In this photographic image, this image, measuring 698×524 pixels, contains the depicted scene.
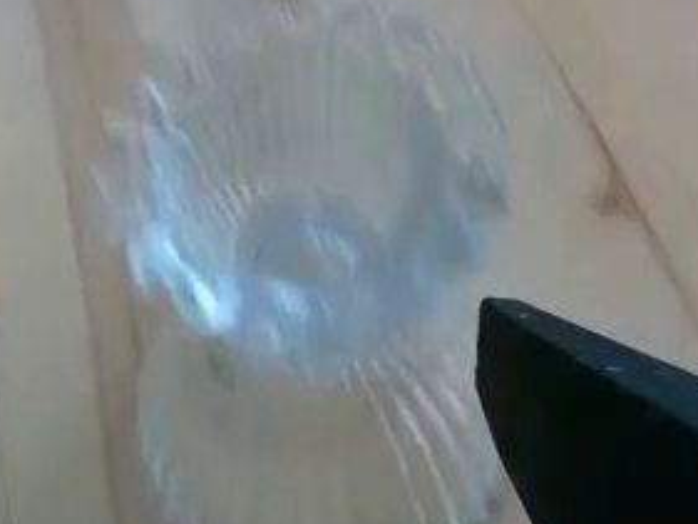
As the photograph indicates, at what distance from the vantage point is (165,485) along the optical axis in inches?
5.95

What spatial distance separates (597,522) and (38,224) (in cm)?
13.0

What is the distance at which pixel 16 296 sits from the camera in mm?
166

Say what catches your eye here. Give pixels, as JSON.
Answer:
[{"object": "clear glass vase", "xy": [309, 299]}]

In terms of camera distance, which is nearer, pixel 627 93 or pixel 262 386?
pixel 262 386

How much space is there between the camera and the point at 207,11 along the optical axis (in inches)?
8.02

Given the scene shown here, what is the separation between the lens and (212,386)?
160mm

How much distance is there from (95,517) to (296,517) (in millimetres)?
37

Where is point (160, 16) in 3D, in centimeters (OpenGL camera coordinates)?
(-4.9, 6.4, -20.3)

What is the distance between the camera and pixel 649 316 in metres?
0.167

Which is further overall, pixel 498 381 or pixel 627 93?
pixel 627 93

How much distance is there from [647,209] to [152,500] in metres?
0.113

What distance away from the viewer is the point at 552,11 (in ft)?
0.665

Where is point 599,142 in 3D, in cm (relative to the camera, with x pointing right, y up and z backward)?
(5.2, 2.6, -18.5)

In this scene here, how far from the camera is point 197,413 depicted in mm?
158

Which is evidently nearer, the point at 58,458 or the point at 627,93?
the point at 58,458

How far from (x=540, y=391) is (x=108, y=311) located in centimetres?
9.7

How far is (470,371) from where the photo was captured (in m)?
0.162
